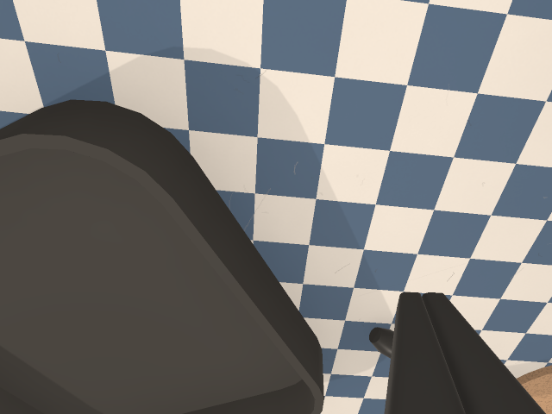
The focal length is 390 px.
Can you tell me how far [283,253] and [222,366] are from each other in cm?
8.2

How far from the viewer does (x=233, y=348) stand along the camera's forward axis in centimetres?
18.9

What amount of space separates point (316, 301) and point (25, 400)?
178 mm

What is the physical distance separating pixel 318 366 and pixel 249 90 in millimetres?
125

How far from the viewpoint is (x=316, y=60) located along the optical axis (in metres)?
0.112

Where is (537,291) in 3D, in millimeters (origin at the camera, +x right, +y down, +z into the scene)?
(115, 37, 160)

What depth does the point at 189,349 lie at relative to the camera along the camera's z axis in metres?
0.191

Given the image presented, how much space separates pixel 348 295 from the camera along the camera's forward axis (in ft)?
0.551

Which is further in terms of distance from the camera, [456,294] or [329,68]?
[456,294]

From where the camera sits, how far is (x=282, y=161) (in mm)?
132

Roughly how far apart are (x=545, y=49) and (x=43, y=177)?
0.163 metres

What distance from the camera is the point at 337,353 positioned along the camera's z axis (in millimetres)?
193

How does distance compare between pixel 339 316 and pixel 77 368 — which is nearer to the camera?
pixel 339 316

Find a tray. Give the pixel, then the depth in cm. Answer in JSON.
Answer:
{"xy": [108, 279], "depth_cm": 16.6}

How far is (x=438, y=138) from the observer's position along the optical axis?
0.402 ft

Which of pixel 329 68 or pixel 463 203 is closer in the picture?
pixel 329 68

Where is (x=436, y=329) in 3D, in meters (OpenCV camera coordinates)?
(0.041, 0.031, 0.095)

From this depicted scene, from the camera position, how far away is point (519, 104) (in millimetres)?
114
